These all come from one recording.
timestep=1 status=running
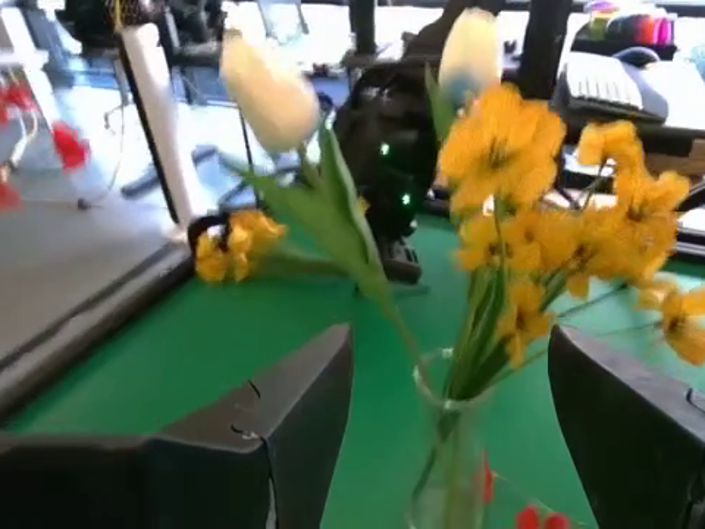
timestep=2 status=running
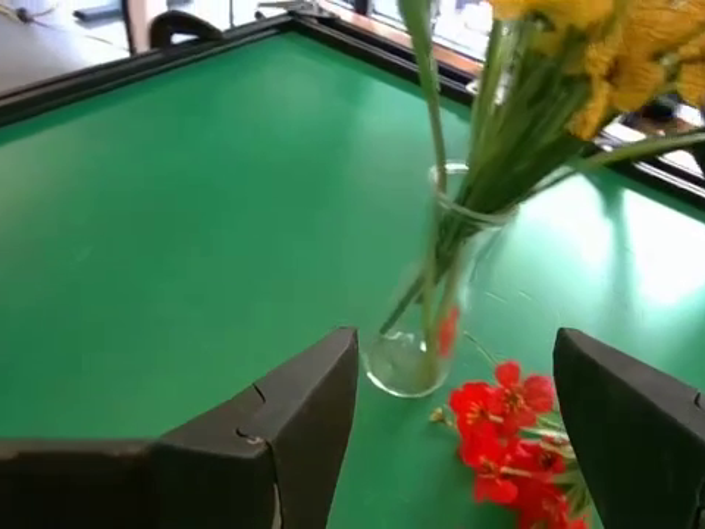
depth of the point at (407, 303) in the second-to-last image Roughly 0.560 m
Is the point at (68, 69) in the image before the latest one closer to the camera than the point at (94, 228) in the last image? Nope
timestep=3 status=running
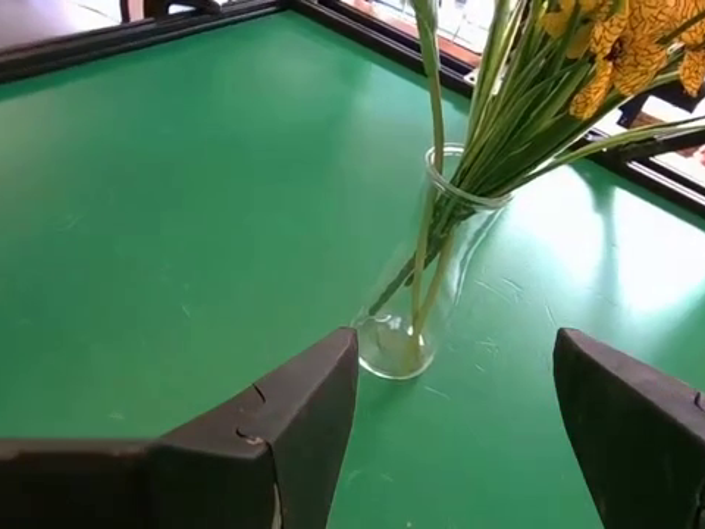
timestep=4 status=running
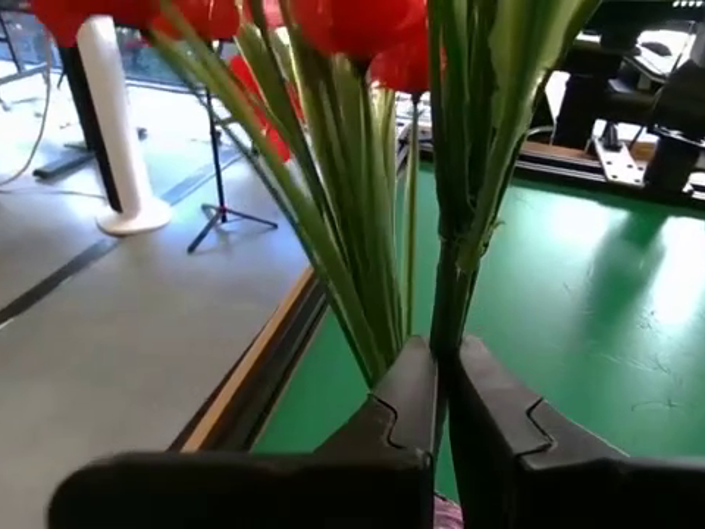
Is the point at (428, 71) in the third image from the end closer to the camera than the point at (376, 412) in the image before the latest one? Yep
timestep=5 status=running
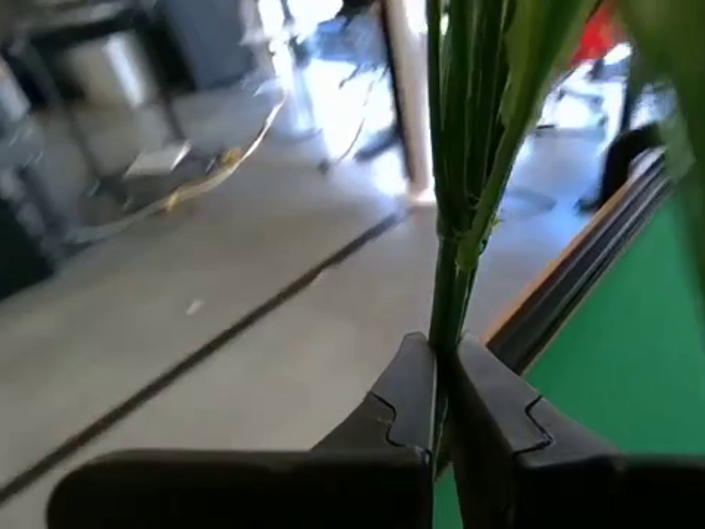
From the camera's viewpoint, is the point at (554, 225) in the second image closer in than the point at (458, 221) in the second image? Nope
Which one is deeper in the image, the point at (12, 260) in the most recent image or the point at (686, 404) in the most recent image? The point at (12, 260) in the most recent image
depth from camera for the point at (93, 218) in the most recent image Roughly 2.891 m
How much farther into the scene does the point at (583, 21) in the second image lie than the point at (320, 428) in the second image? Roughly 0.056 m
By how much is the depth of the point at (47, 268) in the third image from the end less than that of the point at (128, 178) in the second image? 0.101 m
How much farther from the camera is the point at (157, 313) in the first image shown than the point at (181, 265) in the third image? 0.235 m
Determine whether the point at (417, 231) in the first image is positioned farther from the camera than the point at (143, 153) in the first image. Nope
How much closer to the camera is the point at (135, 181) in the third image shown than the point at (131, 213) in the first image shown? 2.433 m
